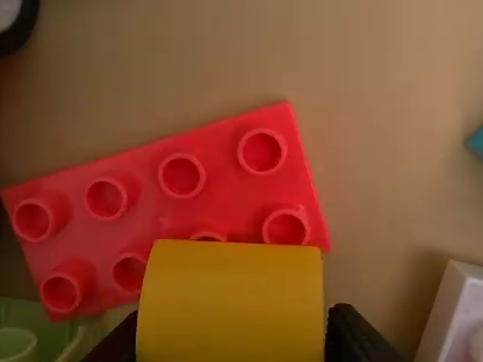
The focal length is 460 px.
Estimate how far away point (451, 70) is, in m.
0.094
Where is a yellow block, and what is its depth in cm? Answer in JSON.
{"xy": [231, 321], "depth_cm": 7.7}
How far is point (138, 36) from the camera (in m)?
0.099
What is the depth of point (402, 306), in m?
0.103
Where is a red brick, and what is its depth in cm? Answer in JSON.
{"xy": [180, 174], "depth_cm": 9.0}
